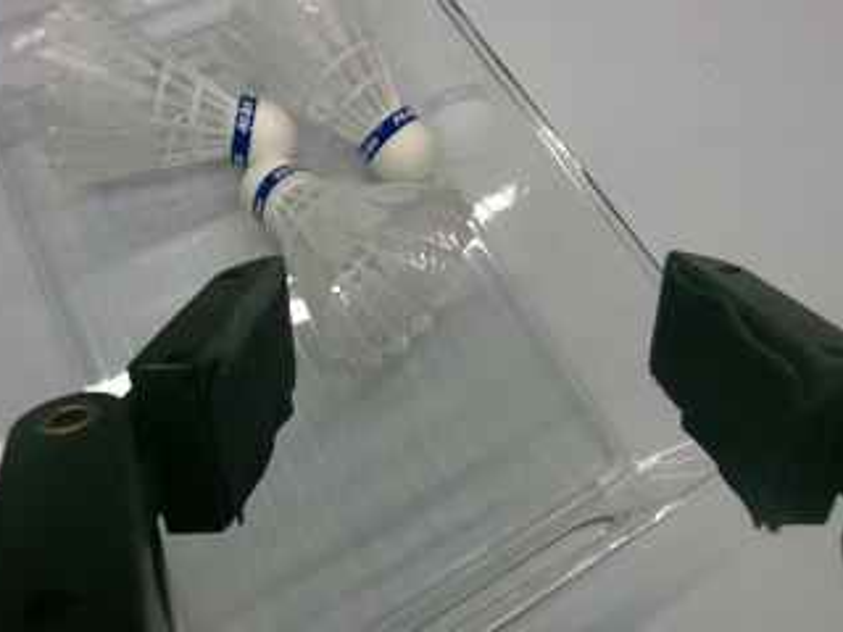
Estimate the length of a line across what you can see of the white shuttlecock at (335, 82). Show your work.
Real span ≈ 3.5 cm
Edge pixels: (309, 119), (367, 38)
Span in the image = √((367 − 309)² + (119 − 38)²) = 100 px
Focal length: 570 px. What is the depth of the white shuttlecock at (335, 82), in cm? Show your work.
Depth = focal length × real span ÷ span in the image = 570 × 3.5 ÷ 100 = 19.9 cm
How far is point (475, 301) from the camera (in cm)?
21.5
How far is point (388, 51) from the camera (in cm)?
25.6
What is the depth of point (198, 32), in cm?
25.2
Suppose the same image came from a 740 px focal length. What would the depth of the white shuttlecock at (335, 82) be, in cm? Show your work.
Depth = focal length × real span ÷ span in the image = 740 × 3.5 ÷ 100 = 25.9 cm
